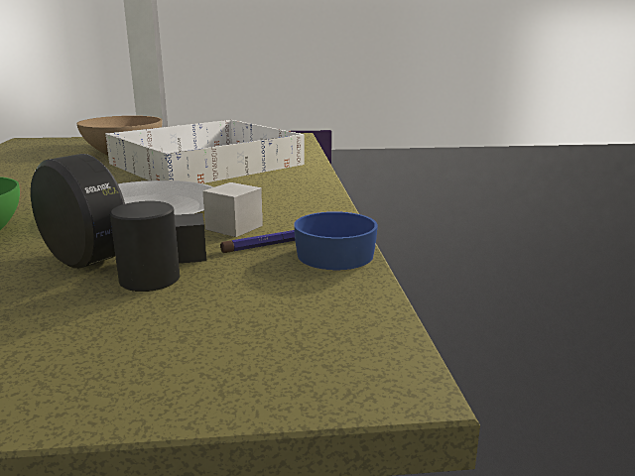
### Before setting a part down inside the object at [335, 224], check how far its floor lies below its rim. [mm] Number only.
24

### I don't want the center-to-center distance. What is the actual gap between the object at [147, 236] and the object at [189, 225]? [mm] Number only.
8

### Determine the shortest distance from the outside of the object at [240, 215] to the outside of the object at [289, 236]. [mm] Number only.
26

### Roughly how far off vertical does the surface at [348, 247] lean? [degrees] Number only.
4

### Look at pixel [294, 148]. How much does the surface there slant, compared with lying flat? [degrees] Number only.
90

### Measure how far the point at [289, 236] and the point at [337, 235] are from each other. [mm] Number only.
42

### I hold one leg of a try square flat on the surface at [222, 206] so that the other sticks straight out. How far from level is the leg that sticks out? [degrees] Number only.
0

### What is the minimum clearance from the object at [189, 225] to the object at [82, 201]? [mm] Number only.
26

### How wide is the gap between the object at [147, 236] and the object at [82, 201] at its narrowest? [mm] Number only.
5

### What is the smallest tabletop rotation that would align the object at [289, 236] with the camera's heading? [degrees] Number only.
63

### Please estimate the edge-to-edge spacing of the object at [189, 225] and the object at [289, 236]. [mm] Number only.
12

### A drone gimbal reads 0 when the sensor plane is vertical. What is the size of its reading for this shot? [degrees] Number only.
20

